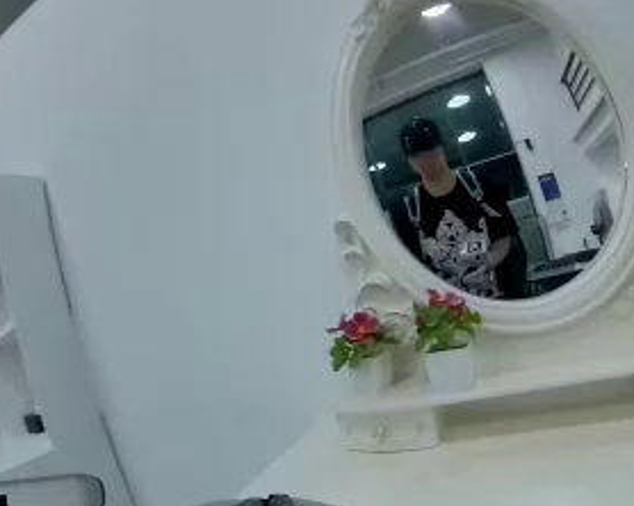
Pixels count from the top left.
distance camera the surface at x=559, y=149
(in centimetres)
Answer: Roughly 52.4 cm.
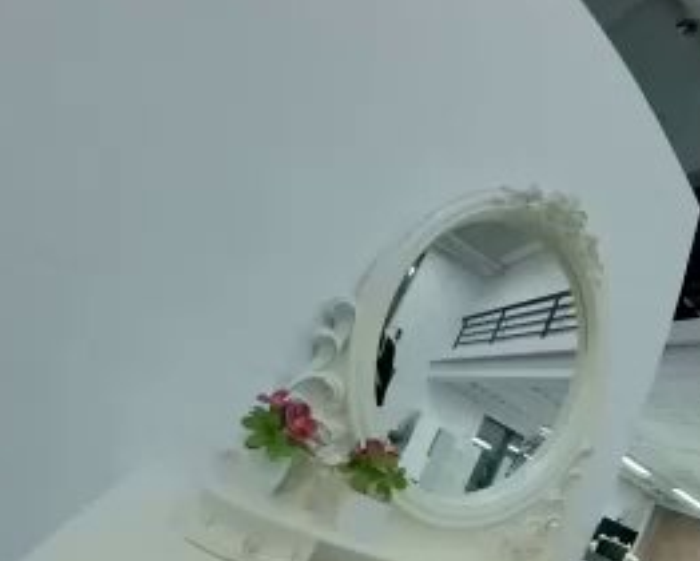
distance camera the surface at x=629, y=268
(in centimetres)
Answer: Roughly 85.6 cm.
